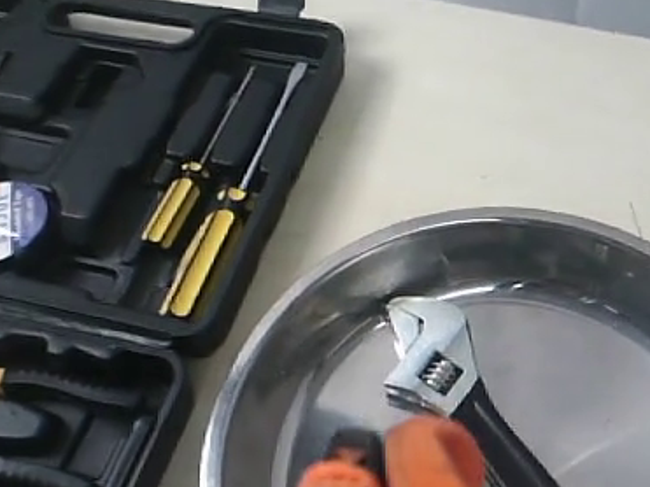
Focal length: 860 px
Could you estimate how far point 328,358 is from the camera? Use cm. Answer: Around 40.8 centimeters.
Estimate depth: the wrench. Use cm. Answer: Around 36.0 centimeters.
